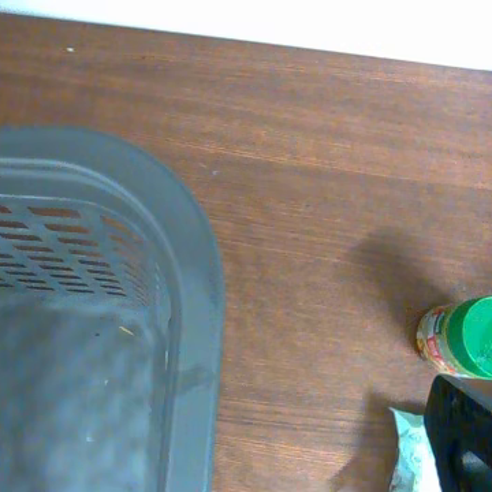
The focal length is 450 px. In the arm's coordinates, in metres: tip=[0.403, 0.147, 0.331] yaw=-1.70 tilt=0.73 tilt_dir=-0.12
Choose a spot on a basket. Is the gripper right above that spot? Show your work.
Basket: at (45, 205)
Spot straight below the gripper: (208, 392)
Error right in the image ~ -0.075 m
Error up in the image ~ 0.078 m
Image right, in the arm's axes = (cos(yaw), sin(yaw)) = (cos(-1.70), sin(-1.70)) = (-0.129, -0.992)
Image up, in the arm's axes = (-sin(yaw), cos(yaw)) = (0.992, -0.129)
Move = error right * image right + error up * image up = -0.075 * (-0.129, -0.992) + 0.078 * (0.992, -0.129) = (0.087, 0.064) m
Goal = tip + move = (0.403, 0.147) + (0.087, 0.064) = (0.490, 0.211) m
Length of the move = sqrt(0.087**2 + 0.064**2) = 0.108 m
Lined up (within 0.02 m)? 0.108 >= 0.02, so no
